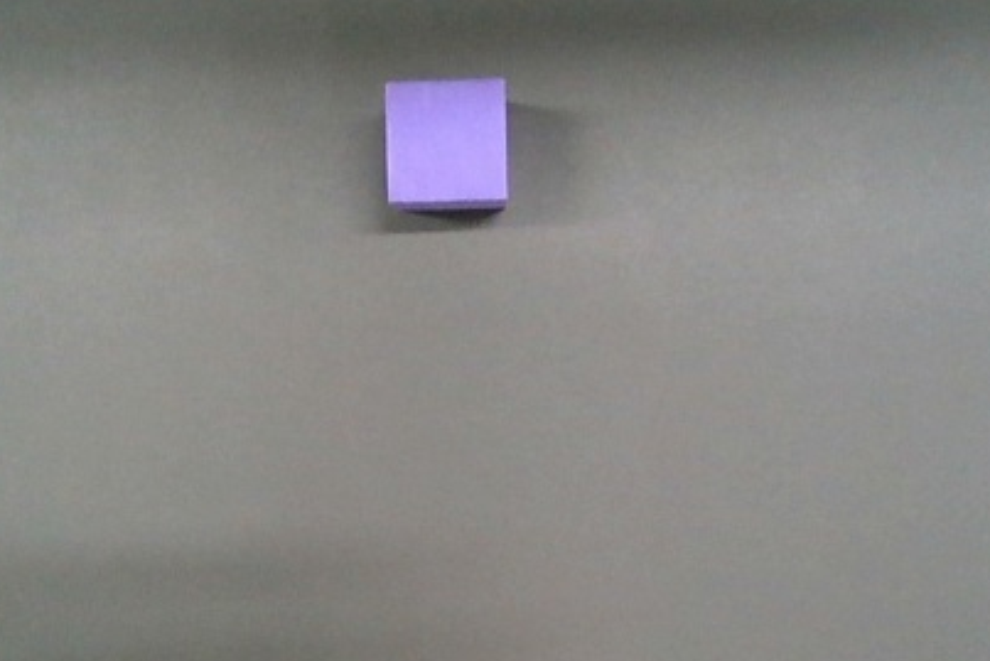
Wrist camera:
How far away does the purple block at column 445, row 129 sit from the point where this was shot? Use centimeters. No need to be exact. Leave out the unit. 49
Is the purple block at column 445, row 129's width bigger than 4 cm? Yes.
